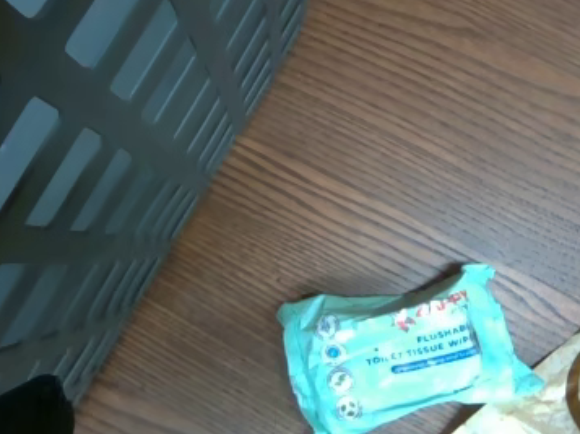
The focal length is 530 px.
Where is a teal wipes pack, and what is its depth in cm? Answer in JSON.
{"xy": [389, 355], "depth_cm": 27.5}
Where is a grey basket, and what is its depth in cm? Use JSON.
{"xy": [46, 59], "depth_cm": 11.2}
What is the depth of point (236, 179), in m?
0.315
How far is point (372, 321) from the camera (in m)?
0.274
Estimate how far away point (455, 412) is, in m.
0.297
